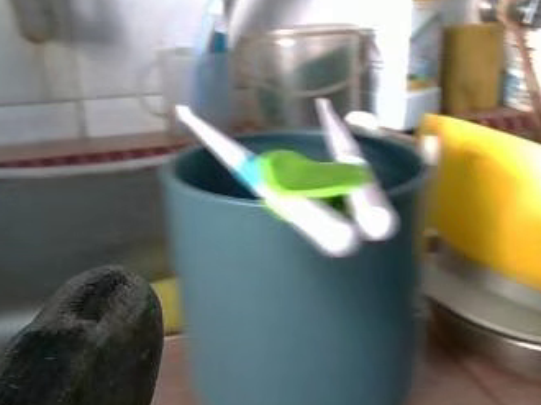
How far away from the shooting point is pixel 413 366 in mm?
210

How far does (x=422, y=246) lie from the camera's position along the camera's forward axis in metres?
0.194

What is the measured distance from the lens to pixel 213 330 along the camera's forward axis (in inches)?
7.52

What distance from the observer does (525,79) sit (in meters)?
0.694

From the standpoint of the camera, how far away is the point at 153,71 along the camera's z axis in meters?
0.644

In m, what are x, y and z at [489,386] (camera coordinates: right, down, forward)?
(0.083, 0.070, 0.242)

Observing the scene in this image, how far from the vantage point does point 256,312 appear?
17.8 cm

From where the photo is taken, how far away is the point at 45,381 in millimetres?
69

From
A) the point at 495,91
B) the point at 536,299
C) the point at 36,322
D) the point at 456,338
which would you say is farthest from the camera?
the point at 495,91

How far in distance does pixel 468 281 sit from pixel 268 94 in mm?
363

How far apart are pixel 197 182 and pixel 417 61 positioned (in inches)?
17.76

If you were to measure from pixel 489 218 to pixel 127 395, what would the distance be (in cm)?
17.3

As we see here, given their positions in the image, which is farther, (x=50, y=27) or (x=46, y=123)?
(x=46, y=123)

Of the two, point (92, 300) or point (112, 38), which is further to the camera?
point (112, 38)

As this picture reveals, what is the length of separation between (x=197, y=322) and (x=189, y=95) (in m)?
0.424

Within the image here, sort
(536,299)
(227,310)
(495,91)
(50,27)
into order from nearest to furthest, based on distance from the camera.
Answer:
(227,310), (536,299), (50,27), (495,91)

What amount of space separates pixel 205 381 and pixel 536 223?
0.397 ft

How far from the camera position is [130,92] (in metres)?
0.644

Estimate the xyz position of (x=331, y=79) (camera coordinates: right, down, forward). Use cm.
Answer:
(5.3, -10.5, 57.8)

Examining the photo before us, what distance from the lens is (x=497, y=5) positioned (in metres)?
0.693

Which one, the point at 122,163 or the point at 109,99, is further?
the point at 109,99

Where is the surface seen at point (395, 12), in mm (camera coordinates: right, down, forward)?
(112, -168, 596)

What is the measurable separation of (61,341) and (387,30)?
1.868 ft
